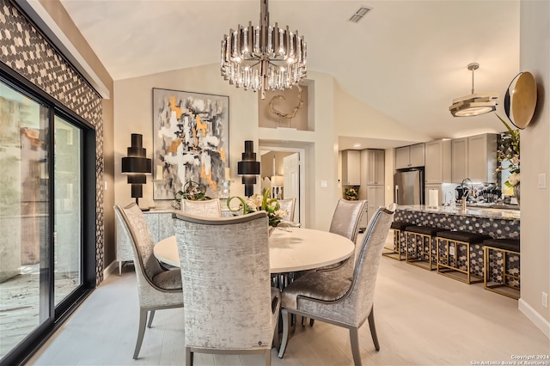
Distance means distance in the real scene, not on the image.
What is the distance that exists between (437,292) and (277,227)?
205 cm

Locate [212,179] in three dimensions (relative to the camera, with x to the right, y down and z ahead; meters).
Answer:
(-0.99, -0.06, 4.59)

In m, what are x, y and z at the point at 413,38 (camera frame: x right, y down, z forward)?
(1.85, -1.93, 3.86)

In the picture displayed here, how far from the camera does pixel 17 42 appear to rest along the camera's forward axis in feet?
6.09

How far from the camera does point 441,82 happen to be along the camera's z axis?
15.5 feet

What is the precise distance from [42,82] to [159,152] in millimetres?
2209

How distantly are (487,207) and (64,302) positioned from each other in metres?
6.18

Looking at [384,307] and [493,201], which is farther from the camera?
[493,201]

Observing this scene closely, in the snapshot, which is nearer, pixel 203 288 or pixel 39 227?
pixel 203 288

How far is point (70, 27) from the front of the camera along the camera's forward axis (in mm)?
2541

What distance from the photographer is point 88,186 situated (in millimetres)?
3297

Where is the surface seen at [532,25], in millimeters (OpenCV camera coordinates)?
(2137, -1309, 2406)

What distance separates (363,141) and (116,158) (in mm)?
4834

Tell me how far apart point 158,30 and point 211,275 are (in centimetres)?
301

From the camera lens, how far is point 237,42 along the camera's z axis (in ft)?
7.61

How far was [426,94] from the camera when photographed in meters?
5.11

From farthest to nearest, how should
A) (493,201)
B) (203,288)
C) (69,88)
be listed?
(493,201), (69,88), (203,288)

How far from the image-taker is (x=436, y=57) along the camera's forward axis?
4.18m

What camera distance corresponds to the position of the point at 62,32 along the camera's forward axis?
2.22 metres

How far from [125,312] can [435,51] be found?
16.1ft

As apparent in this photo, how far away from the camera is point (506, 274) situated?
3139 mm

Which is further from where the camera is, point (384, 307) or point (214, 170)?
point (214, 170)

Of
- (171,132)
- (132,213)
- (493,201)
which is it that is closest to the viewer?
(132,213)
